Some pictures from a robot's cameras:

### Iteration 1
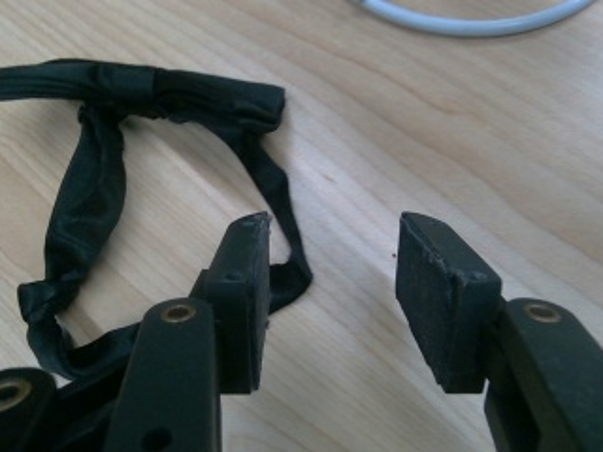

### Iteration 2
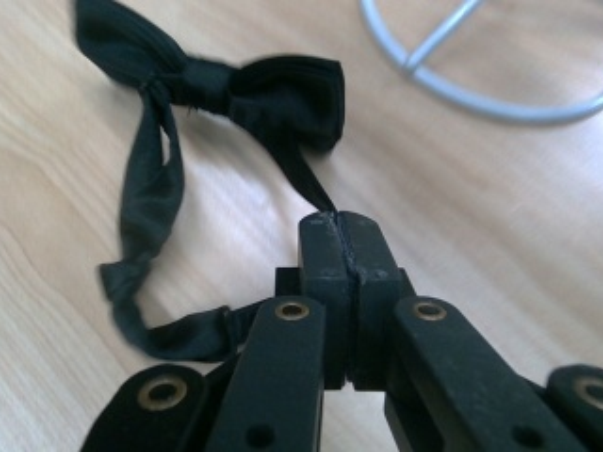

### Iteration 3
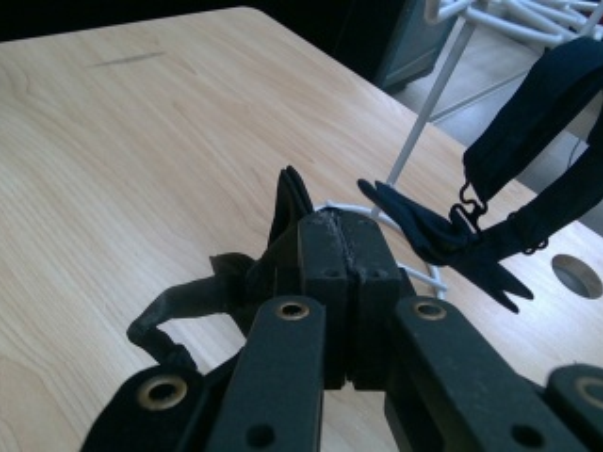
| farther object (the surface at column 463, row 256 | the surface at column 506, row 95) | surface at column 506, row 95 |
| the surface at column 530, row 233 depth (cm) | 18 |
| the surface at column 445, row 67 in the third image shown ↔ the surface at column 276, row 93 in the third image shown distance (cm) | 28 |
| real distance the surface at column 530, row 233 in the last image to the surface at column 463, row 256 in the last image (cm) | 3 |
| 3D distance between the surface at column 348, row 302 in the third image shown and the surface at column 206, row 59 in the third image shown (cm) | 46 |
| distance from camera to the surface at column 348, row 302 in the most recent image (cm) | 8 |
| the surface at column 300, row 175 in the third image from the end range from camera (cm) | 14 |
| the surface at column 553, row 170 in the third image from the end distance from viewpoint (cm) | 14 |
